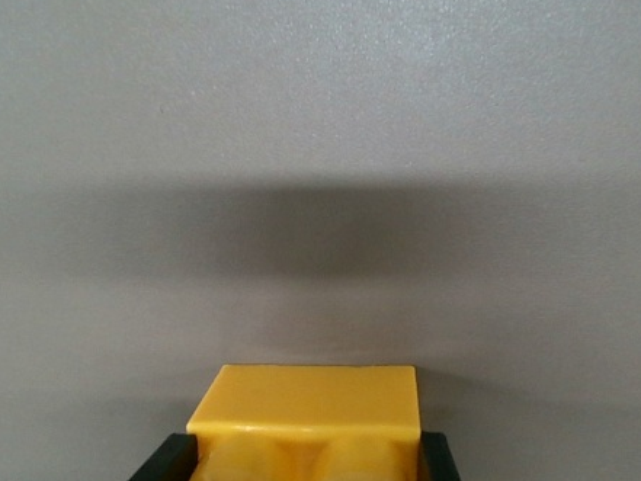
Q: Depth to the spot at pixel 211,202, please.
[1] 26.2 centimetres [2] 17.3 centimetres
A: [2]
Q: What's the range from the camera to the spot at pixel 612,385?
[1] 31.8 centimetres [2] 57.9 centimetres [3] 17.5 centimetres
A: [3]
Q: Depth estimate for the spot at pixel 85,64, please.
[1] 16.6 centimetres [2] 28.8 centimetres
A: [1]
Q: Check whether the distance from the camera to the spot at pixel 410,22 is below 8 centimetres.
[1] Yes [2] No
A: [2]
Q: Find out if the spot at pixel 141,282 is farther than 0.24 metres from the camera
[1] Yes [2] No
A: [2]
